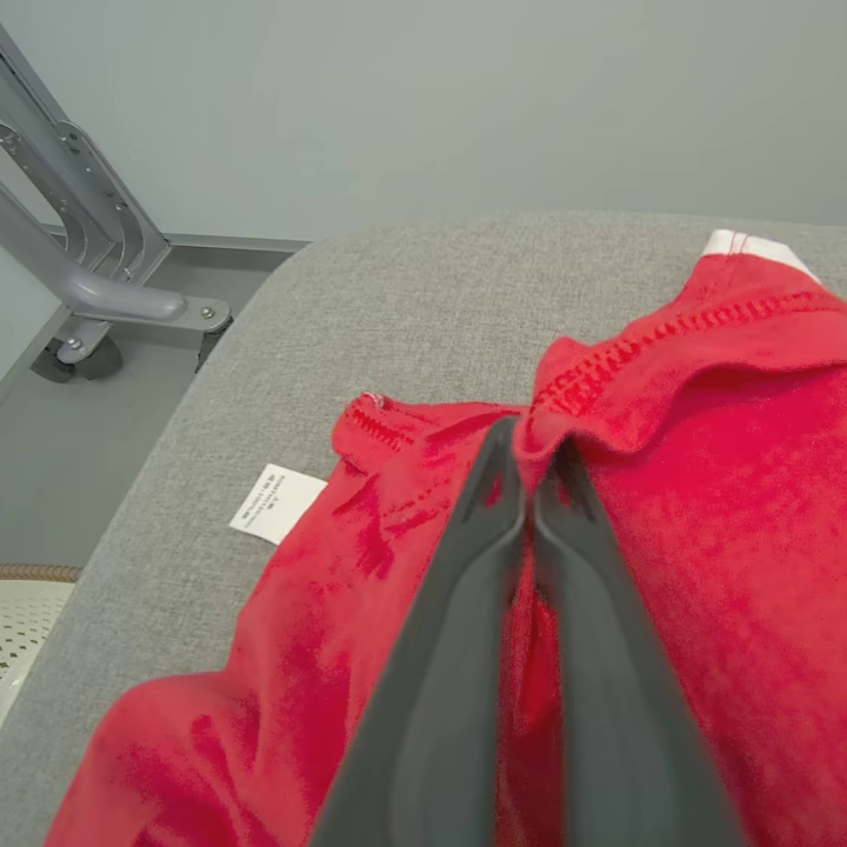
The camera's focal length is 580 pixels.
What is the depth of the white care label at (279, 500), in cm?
18.8
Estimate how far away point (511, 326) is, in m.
0.234
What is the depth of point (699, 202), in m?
0.563
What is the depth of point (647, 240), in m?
0.256
